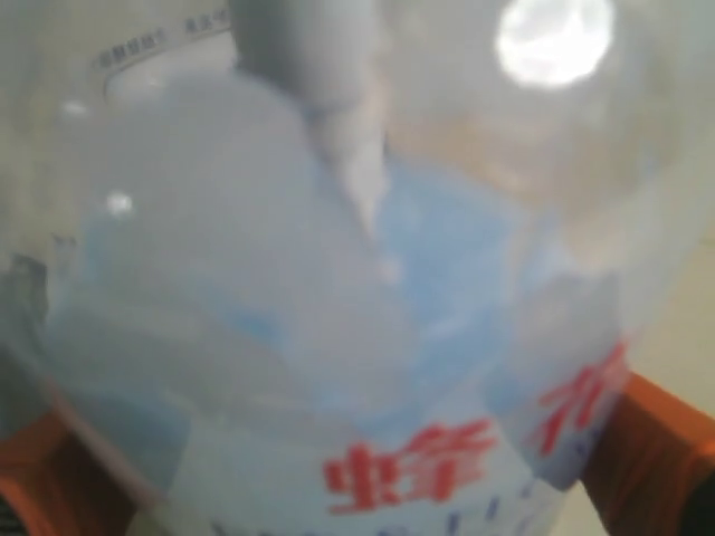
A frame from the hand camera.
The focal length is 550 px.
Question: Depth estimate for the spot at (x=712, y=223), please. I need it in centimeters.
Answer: 28 cm.

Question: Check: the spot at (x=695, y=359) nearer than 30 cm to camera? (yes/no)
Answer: Yes.

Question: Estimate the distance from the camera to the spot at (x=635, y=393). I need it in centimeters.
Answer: 9 cm.

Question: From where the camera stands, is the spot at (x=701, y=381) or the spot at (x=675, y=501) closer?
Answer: The spot at (x=675, y=501).

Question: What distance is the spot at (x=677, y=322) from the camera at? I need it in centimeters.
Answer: 23 cm.

